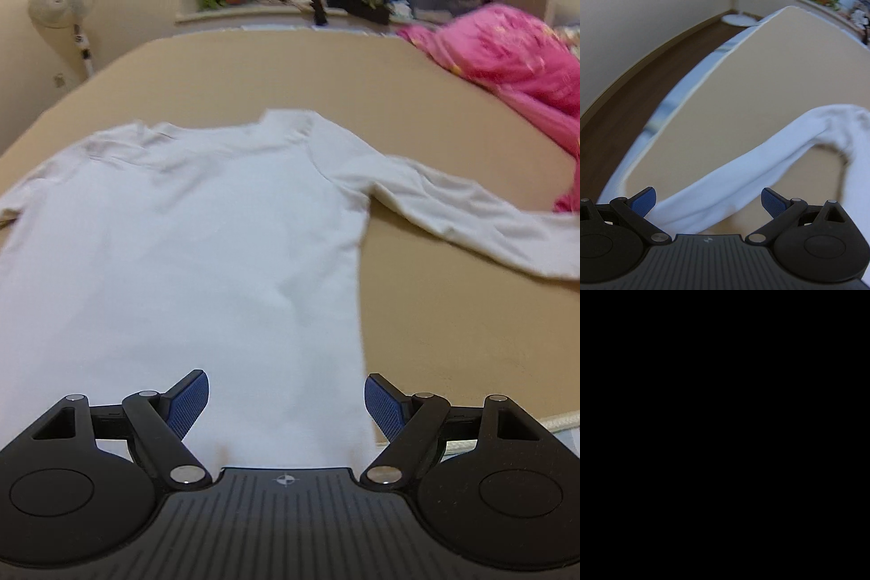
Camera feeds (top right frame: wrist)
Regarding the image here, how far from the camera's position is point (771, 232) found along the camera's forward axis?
0.213ft

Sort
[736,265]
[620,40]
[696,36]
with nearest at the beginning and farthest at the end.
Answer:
1. [736,265]
2. [620,40]
3. [696,36]

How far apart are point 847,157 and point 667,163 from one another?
0.390 m

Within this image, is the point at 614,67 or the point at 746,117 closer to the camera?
the point at 746,117

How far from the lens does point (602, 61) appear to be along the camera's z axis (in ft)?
2.356

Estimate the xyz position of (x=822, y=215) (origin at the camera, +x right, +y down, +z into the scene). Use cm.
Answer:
(5.3, 3.7, 7.2)

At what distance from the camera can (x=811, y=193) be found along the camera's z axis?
0.895 ft

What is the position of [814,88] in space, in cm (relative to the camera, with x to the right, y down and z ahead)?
(26.1, -16.3, 41.2)

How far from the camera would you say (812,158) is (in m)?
0.306

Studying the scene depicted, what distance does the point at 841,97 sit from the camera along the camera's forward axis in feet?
1.373

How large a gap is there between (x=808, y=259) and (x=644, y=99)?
1.135 meters

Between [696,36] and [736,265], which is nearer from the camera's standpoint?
[736,265]

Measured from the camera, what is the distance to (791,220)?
2.90 inches

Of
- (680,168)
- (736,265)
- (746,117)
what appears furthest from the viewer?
(746,117)

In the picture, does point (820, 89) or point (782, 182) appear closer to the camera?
point (782, 182)

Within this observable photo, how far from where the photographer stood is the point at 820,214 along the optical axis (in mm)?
73

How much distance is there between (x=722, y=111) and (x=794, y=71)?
0.935 ft

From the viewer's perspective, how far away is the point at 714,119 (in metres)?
0.323

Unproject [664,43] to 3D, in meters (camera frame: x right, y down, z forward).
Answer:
(-0.469, -0.828, 1.095)

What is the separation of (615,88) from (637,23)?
1.604 ft

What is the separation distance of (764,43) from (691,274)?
0.626 m

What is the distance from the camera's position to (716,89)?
1.191ft

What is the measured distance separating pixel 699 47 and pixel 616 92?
79.0 cm
